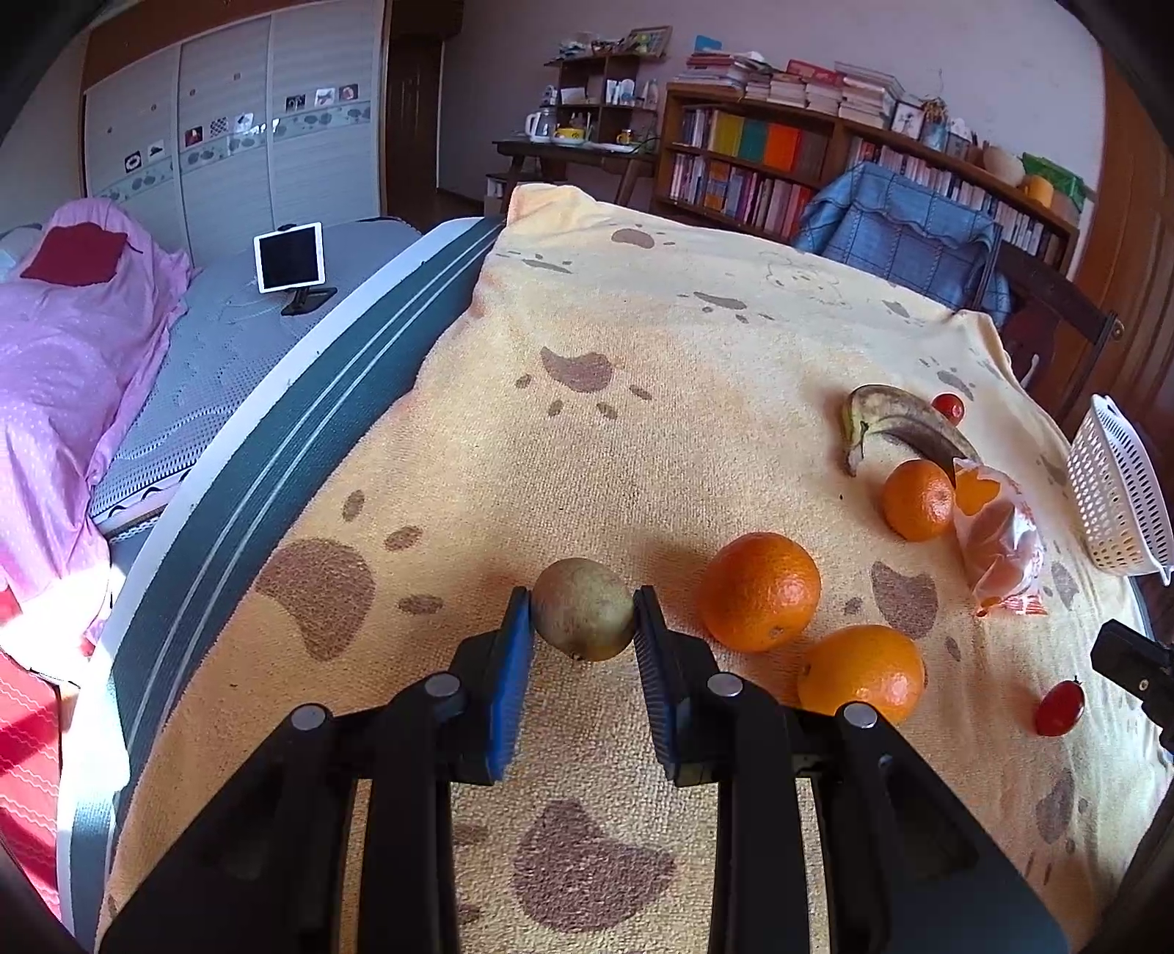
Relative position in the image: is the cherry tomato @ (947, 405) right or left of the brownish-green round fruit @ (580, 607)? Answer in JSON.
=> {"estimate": "right"}
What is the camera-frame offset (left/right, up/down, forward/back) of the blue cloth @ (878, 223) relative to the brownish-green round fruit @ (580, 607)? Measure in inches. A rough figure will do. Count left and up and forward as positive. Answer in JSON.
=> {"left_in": -31, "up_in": 29, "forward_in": 30}
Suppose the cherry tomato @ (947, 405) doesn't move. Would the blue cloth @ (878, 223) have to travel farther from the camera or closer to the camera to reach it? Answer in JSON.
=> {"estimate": "closer"}
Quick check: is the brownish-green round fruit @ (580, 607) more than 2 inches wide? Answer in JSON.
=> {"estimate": false}
